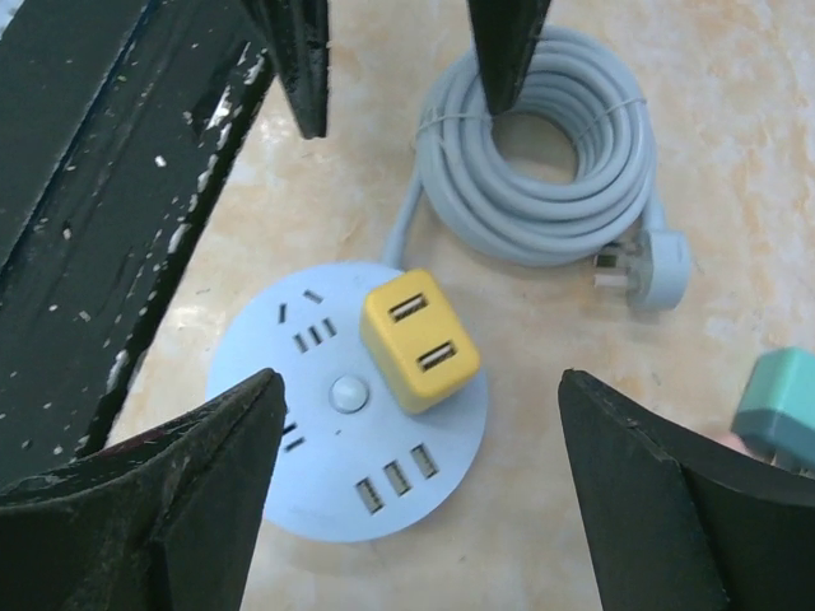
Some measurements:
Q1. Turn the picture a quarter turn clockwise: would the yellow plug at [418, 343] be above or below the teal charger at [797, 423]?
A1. Above.

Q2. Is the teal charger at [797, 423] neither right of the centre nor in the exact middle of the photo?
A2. No.

